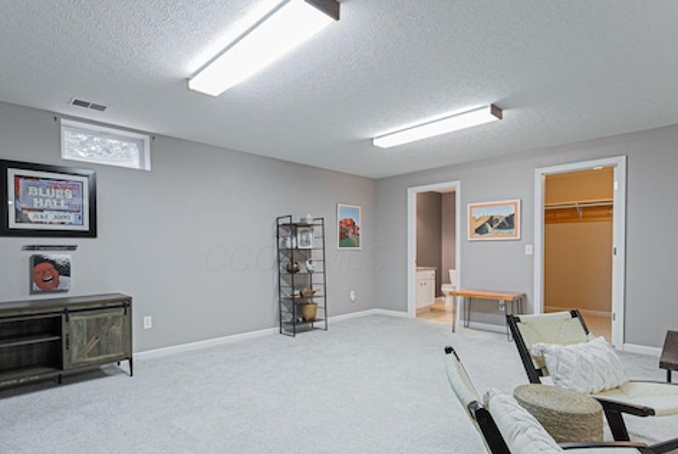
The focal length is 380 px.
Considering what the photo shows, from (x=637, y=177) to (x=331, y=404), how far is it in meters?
4.30

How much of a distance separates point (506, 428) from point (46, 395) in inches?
132

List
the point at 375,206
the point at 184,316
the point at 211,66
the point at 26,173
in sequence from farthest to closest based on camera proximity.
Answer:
the point at 375,206
the point at 184,316
the point at 26,173
the point at 211,66

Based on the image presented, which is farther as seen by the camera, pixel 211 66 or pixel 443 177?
pixel 443 177

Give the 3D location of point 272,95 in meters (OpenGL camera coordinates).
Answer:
(-0.59, 1.09, -3.26)

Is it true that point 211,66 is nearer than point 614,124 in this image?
Yes

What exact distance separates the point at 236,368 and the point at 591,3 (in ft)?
12.2

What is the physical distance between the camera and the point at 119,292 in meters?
3.68

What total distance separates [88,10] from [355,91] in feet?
6.38

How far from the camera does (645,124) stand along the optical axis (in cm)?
452

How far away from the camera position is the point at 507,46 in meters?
2.73

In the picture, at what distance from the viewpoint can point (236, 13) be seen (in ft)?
7.08

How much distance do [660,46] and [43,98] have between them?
4.56 meters

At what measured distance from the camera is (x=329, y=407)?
2.76 m

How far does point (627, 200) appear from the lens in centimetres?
480

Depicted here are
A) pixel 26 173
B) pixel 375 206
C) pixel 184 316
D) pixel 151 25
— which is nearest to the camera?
pixel 151 25

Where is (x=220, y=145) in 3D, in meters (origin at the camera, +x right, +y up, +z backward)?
(-1.50, 1.00, -4.70)

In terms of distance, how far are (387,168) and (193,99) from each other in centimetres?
367

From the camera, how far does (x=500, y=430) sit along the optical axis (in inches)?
45.3

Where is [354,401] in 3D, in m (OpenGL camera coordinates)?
(0.10, -1.36, -2.89)

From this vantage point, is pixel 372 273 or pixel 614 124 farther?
pixel 372 273

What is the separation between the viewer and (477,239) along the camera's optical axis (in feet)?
19.5

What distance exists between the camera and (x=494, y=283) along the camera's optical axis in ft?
18.9
